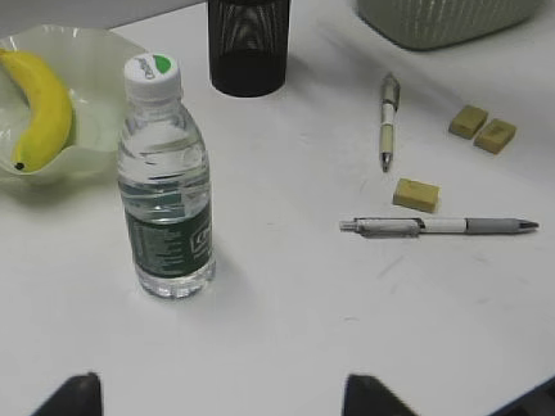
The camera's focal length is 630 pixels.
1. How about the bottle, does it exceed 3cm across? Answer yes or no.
yes
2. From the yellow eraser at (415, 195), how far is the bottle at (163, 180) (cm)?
23
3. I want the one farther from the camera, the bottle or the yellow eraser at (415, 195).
yellow eraser
